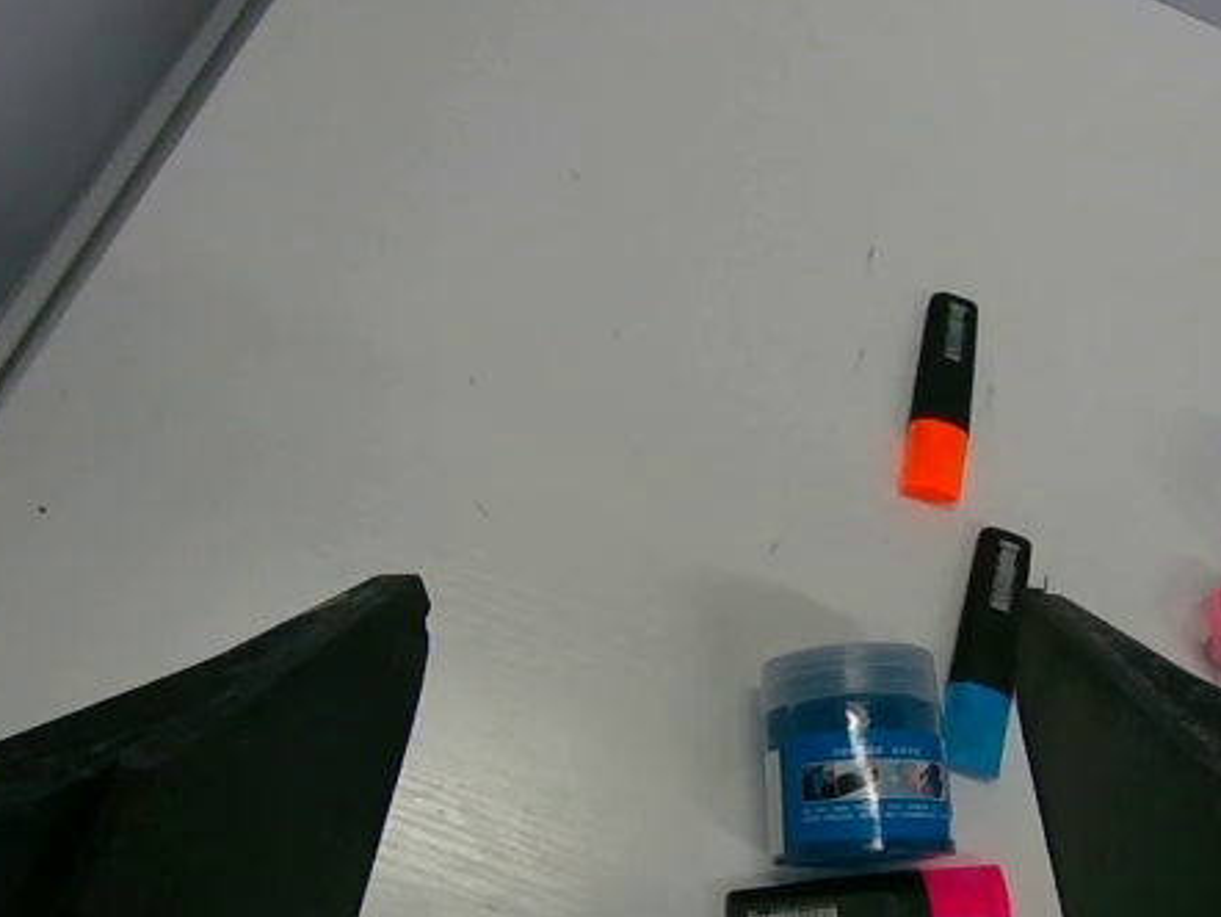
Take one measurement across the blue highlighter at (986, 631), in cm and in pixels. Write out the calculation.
True size ≈ 10.4 cm
Opposite edges: (968, 774), (1000, 530)
Size in pixels = √((1000 - 968)² + (774 - 530)²) = 246 px
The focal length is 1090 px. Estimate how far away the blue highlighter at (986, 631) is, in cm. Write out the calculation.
Distance = focal length × true size / size in pixels = 1090 × 10.4 / 246 = 46.1 cm
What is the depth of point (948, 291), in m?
0.519
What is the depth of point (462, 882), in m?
0.369
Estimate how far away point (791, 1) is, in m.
0.567
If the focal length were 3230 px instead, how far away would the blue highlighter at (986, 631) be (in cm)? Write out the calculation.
Distance = focal length × true size / size in pixels = 3230 × 10.4 / 246 = 136.6 cm
